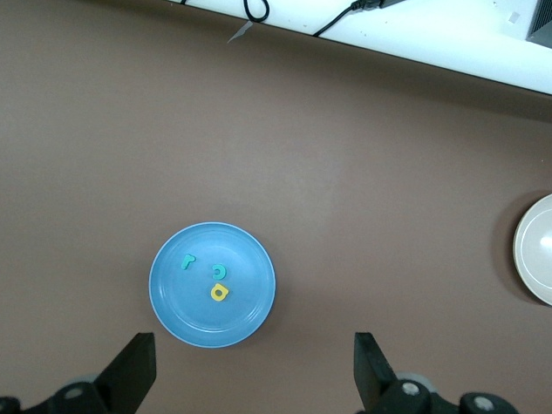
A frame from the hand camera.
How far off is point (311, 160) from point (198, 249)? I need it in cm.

About 23.8 centimeters apart.

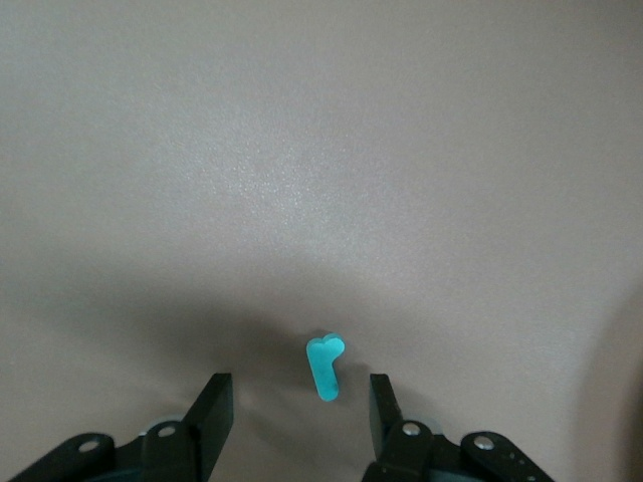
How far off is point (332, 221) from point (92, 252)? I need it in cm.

About 10.1 centimeters apart.

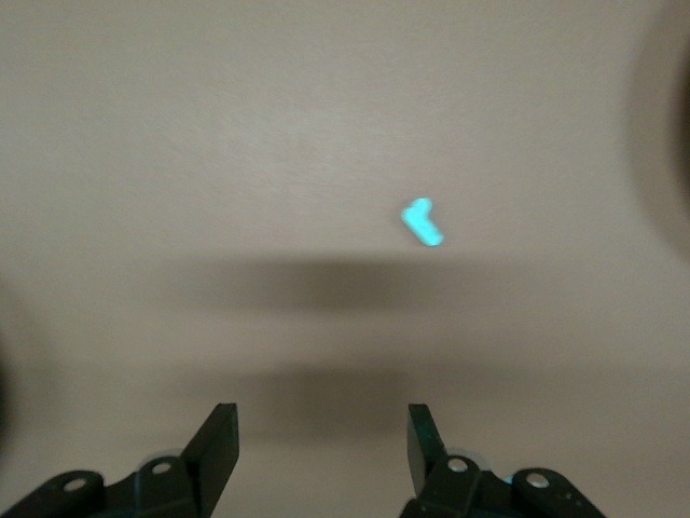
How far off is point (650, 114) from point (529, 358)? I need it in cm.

About 15.2 centimeters apart.

